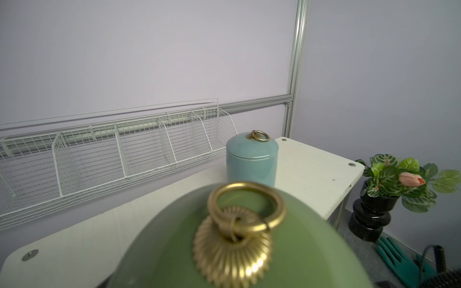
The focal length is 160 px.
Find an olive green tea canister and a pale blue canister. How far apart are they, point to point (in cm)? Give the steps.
Olive green tea canister: pixel (237, 235), depth ≈ 4.6 cm
Pale blue canister: pixel (252, 149), depth ≈ 20.8 cm
Offset across the image ≈ 2.9 cm
Depth offset = 20.8 − 4.6 = 16.2 cm
Distance = √(offset across the image² + depth offset²) = √(2.9² + 16.2²) = 16.5 cm
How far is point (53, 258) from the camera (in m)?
0.172
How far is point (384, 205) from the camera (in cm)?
50.3
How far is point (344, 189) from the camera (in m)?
0.265
